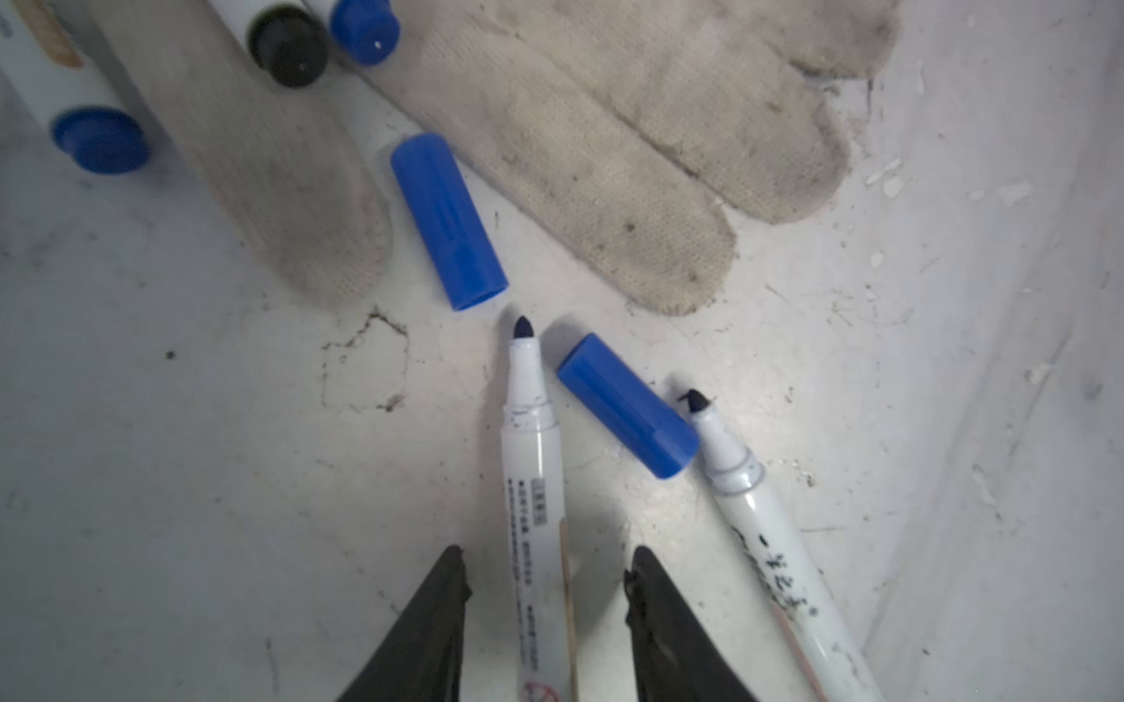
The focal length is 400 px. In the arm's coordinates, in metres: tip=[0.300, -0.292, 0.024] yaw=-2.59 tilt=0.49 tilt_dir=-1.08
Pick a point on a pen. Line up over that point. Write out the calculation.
Pen: at (528, 486)
Spot straight below the gripper: (548, 574)
Gap right in the picture ≈ -0.005 m
Gap up in the picture ≈ 0.022 m
Picture right, in the arm's axes = (cos(yaw), sin(yaw)) = (cos(-2.59), sin(-2.59)) = (-0.852, -0.524)
Picture up, in the arm's axes = (-sin(yaw), cos(yaw)) = (0.524, -0.852)
Move = gap right × picture right + gap up × picture up = -0.005 × (-0.852, -0.524) + 0.022 × (0.524, -0.852) = (0.016, -0.016) m
New position = tip + move = (0.300, -0.292) + (0.016, -0.016) = (0.316, -0.308) m
Distance to move = √(0.016² + (-0.016)²) = 0.023 m
Lined up to begin with (within 0.02 m)? 0.023 ≥ 0.02, so no
